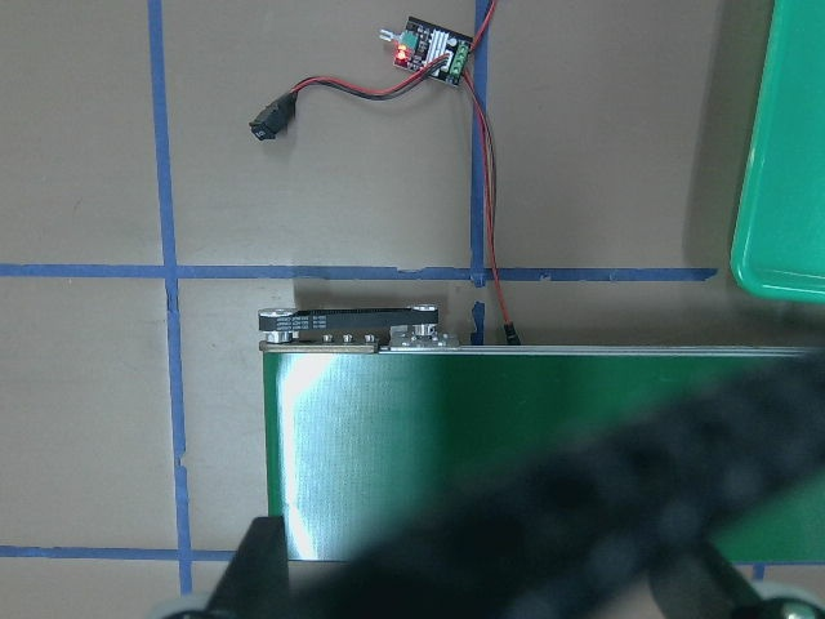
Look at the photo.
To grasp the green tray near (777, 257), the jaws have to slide right.
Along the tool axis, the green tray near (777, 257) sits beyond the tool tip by 12.1 in.
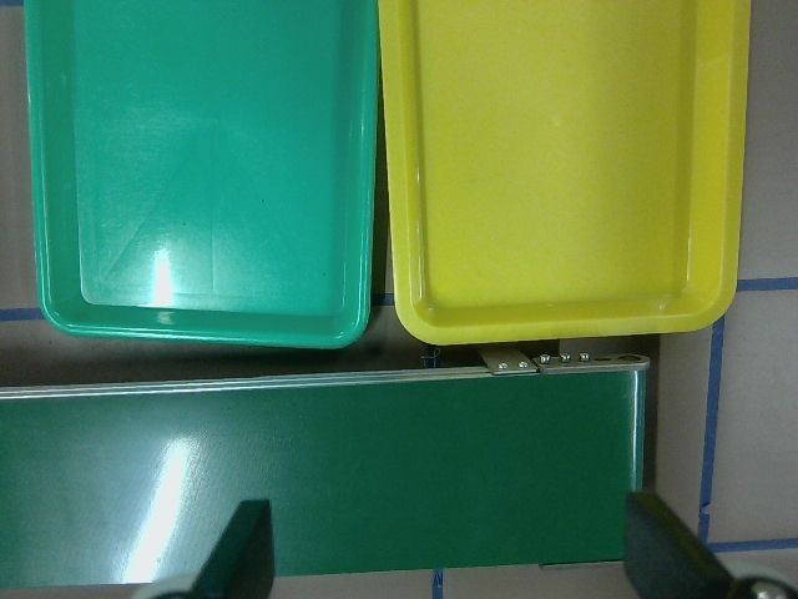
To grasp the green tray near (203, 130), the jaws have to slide left.
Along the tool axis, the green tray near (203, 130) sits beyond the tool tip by 11.8 in.
